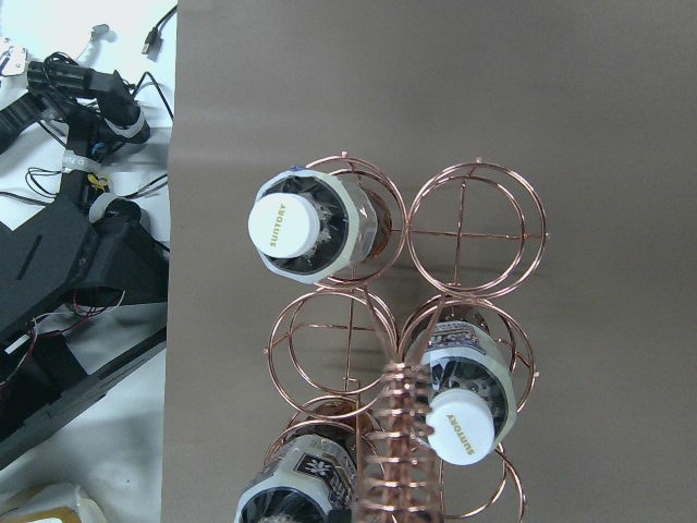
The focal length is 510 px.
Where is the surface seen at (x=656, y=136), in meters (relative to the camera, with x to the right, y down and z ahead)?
(0.279, -0.116, 0.459)

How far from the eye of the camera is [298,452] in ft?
1.118

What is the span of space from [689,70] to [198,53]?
0.454m

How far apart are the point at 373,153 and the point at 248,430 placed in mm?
296

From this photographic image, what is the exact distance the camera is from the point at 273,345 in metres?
0.490

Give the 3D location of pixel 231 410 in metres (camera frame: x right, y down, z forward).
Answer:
(-0.116, 0.144, 0.499)

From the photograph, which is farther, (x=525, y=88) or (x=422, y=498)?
(x=525, y=88)

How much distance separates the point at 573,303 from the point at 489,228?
105 mm

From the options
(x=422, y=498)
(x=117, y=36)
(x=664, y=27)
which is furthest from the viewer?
(x=117, y=36)

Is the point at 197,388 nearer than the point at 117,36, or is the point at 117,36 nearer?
the point at 197,388

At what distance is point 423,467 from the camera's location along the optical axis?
0.233 metres

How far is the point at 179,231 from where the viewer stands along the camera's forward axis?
49.4cm

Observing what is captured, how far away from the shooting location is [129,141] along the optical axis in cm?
58.4

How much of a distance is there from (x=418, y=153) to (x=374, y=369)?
21.0 centimetres

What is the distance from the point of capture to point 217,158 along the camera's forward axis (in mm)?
488

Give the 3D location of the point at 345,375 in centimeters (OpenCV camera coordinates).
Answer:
(-0.3, 10.7, 48.7)

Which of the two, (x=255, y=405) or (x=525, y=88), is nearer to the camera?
(x=525, y=88)

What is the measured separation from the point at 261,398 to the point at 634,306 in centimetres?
36.2

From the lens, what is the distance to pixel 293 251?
25.7 cm

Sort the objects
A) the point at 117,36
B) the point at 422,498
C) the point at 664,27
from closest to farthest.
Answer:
the point at 422,498
the point at 664,27
the point at 117,36

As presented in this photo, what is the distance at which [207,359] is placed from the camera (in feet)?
1.636

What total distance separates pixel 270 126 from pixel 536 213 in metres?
0.262

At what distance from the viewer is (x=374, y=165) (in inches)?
18.83
